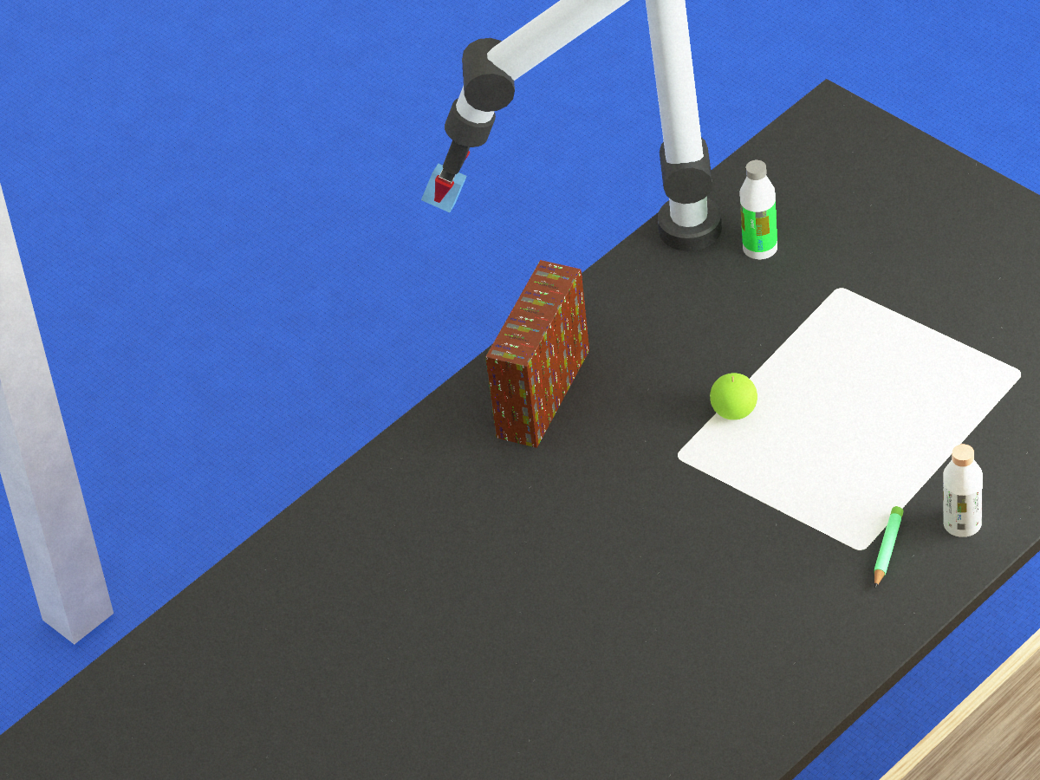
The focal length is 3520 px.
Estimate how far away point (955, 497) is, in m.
4.822
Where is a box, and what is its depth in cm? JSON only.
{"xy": [537, 354], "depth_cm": 497.2}
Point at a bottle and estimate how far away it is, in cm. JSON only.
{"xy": [758, 212], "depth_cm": 522.0}
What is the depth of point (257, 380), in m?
6.494
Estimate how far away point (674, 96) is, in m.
5.112
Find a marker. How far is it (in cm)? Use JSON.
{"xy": [887, 544], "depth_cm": 485.7}
